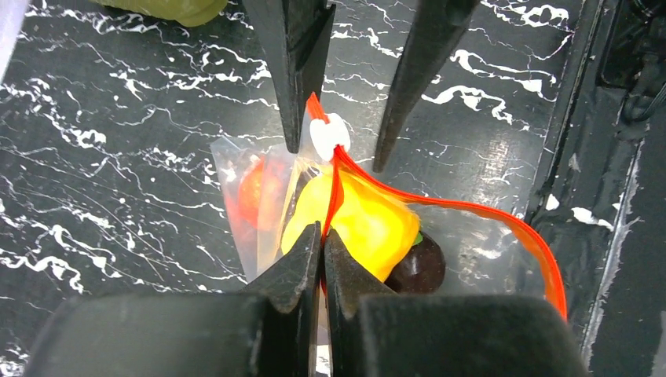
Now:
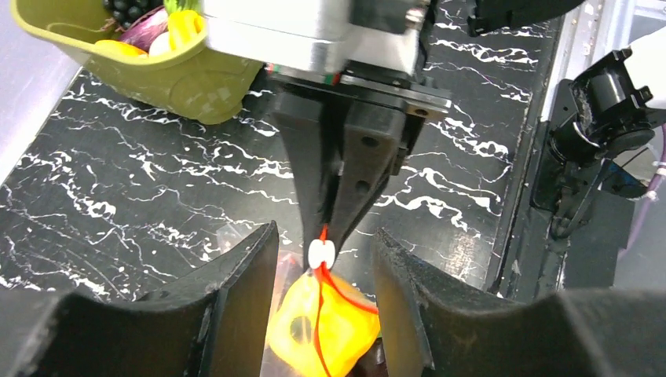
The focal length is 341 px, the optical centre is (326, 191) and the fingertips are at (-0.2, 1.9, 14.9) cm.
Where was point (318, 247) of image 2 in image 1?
[322, 128]
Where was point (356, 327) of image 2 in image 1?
[390, 225]
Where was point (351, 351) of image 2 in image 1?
[385, 255]
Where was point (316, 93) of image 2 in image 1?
out of view
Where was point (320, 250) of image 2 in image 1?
[327, 130]
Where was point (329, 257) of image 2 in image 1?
[344, 139]
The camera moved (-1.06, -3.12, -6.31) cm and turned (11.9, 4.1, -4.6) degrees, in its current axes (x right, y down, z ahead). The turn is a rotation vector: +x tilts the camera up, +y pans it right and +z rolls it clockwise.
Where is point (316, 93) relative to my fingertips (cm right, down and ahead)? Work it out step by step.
Match in image 1: out of view, so can't triangulate
Estimated depth: about 14.0 cm
Right of the camera = (x - centre x) * depth / focal length = (316 - 326) * 14.0 / 341 = -0.4 cm
Down from the camera = (y - centre y) * depth / focal length = (93 - 191) * 14.0 / 341 = -4.0 cm
From the fingertips = (right, down, depth) - fingertips = (-0.4, -4.0, 14.0) - (-0.2, 1.9, 14.9) = (-0.2, -5.9, -0.9) cm
Between the fingers? no
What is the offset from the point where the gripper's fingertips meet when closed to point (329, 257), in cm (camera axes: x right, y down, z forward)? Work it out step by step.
Match in image 1: (344, 139)
Lens distortion: small
With the camera's turn undone = (344, 139) rotated by (-11.9, -4.1, 4.6) degrees = (321, 211)
Parallax in y = 211 - 257 = -46 px
Pixels from centre = 211 - 191 = 20 px
Depth = (focal length * move down - pixels from centre * move ahead) / parallax = (341 * (-3.12) - 20 * (-6.31)) / (-46) = (-1063.92 - (-126.2)) / (-46) = -937.72 / (-46) = 20.4 cm
Right of the camera = (x - centre x) * depth / focal length = (329 - 326) * 20.4 / 341 = 0.2 cm
Down from the camera = (y - centre y) * depth / focal length = (257 - 191) * 20.4 / 341 = 3.9 cm
From the fingertips = (right, down, depth) - fingertips = (0.2, 3.9, 20.4) - (-0.2, 1.9, 14.9) = (0.4, 2.0, 5.5) cm
Between the fingers? no
